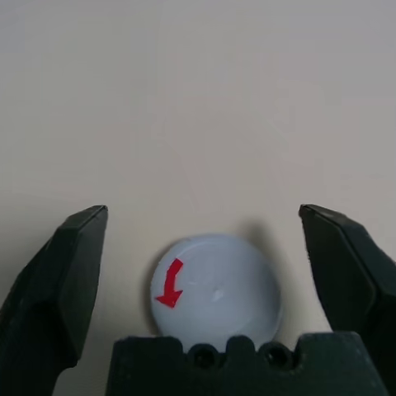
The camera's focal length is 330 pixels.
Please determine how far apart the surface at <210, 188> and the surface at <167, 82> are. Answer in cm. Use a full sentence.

The surface at <210, 188> and the surface at <167, 82> sit about 8.9 centimetres from each other.

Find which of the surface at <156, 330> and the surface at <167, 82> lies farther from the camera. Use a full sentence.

Between the surface at <167, 82> and the surface at <156, 330>, the one that lies farther from the camera is the surface at <167, 82>.

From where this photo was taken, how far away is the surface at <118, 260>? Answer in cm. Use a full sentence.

The distance from the camera to the surface at <118, 260> is 13.5 centimetres.

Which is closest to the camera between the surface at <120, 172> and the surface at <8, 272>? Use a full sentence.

Weighing the surface at <120, 172> against the surface at <8, 272> for camera distance, the nearer is the surface at <8, 272>.

